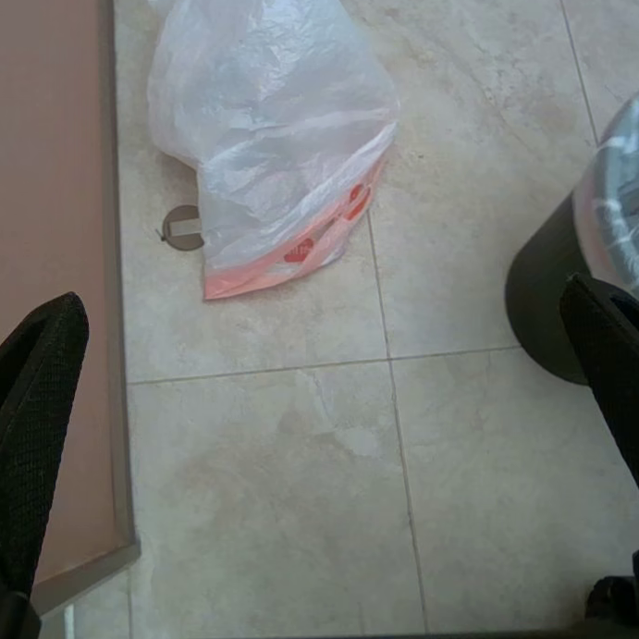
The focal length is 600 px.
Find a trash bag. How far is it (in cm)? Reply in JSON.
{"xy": [273, 102], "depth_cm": 62.0}
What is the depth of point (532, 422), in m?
0.672
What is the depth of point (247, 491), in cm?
64.1
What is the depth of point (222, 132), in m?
0.617
